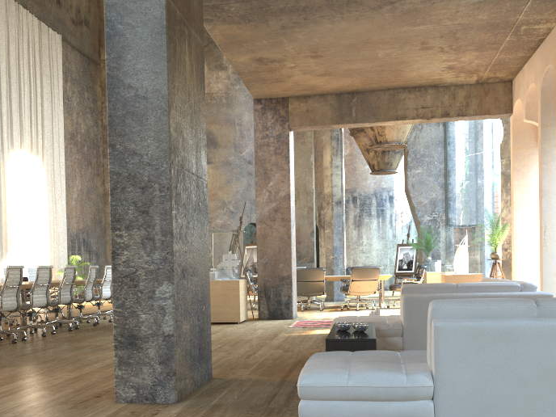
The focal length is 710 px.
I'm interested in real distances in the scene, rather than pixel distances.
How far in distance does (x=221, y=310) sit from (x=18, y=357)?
454 centimetres

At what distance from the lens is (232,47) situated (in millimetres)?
9721

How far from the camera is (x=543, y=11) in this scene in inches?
352

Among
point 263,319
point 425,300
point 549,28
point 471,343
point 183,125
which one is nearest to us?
point 471,343

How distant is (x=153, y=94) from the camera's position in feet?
16.0

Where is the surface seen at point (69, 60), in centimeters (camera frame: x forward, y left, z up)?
(2455, 715, 504)

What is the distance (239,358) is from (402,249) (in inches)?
594

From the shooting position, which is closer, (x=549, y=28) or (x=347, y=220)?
(x=549, y=28)

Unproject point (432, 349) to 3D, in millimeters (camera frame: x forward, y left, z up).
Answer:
(3609, -784, -716)

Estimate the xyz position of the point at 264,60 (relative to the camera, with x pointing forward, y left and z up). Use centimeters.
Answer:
(1038, 20, 208)

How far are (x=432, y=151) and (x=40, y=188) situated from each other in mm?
11427

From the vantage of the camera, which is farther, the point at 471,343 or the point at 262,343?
the point at 262,343

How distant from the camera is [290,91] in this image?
12245 mm

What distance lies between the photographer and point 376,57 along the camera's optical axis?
34.5ft

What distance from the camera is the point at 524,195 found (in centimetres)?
1204

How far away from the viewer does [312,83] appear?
38.6 feet

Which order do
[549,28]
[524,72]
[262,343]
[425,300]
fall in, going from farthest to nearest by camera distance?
[524,72], [549,28], [262,343], [425,300]

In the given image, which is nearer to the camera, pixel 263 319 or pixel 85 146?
pixel 263 319

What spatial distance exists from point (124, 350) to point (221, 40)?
5628mm

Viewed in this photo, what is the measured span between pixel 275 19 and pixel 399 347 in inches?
166

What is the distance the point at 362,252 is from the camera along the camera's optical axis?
25542mm

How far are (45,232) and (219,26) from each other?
568 inches

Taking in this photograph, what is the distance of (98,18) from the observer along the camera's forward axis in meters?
27.6
